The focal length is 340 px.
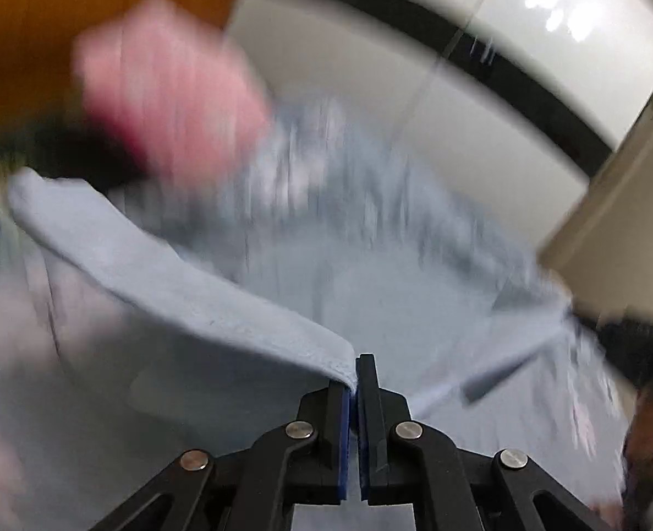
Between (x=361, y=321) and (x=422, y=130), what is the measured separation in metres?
1.233

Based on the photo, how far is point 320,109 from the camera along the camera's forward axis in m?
0.887

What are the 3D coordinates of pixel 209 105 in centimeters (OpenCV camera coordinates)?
(-20.7, -27.7, 51.9)

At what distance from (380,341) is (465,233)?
1.775ft

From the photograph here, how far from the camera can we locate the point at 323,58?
1.412 metres

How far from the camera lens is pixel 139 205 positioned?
0.516 metres

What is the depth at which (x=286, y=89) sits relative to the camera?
4.993 feet

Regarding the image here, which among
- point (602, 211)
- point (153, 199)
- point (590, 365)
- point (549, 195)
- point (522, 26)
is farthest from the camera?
point (602, 211)

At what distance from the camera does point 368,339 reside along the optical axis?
587 mm

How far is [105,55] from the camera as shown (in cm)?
41.5

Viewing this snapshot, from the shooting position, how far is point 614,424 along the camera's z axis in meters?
0.693

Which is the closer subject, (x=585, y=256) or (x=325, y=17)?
(x=325, y=17)

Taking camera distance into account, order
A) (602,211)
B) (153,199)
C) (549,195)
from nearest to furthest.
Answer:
(153,199), (549,195), (602,211)

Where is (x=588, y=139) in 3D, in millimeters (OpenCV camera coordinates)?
(1336, -661, 1267)

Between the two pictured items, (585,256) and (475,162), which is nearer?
(475,162)

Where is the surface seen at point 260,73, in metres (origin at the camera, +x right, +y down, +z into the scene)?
(-0.346, -0.968, 1.498)

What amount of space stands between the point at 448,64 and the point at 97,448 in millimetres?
1739

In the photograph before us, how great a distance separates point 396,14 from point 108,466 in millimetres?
1770

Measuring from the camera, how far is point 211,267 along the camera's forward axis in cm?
52.2

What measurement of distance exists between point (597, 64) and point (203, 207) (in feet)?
6.097

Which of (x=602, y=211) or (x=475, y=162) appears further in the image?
(x=602, y=211)

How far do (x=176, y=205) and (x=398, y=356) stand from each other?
1.512 ft

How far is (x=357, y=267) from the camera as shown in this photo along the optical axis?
0.707 metres
